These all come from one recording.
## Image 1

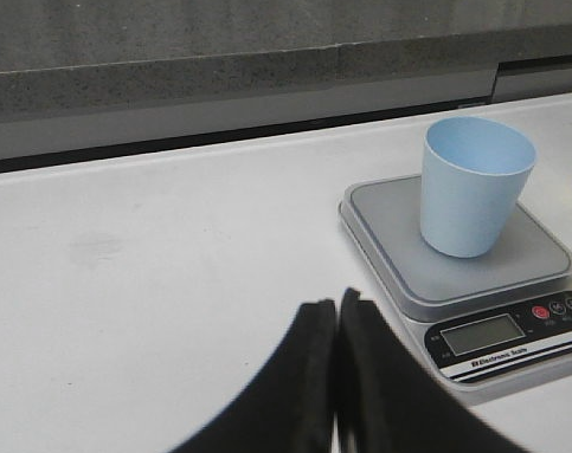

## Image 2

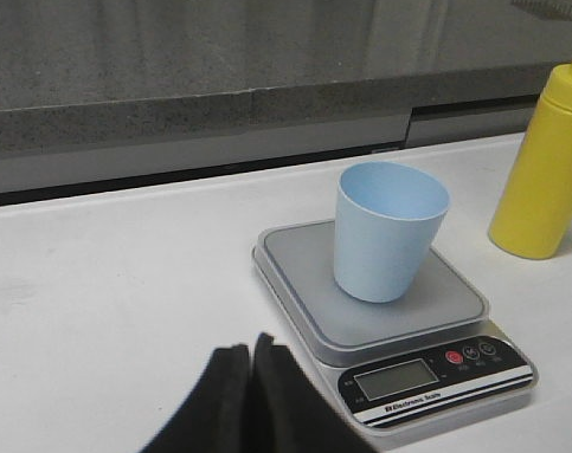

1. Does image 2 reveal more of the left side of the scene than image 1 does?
no
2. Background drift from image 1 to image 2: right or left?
left
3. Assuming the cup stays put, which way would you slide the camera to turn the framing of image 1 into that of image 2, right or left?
right
